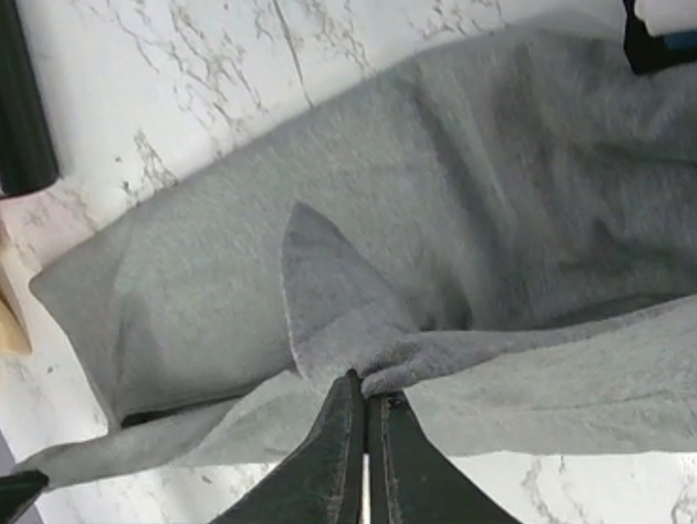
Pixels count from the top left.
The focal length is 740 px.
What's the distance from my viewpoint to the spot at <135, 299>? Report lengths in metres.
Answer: about 0.567 m
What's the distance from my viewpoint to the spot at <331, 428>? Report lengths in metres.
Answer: about 0.113 m
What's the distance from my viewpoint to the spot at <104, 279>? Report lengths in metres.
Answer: about 0.587 m
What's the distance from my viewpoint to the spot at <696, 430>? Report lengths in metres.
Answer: about 0.272 m
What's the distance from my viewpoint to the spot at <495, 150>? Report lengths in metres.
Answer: about 0.342 m
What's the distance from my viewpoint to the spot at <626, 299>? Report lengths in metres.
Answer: about 0.322 m
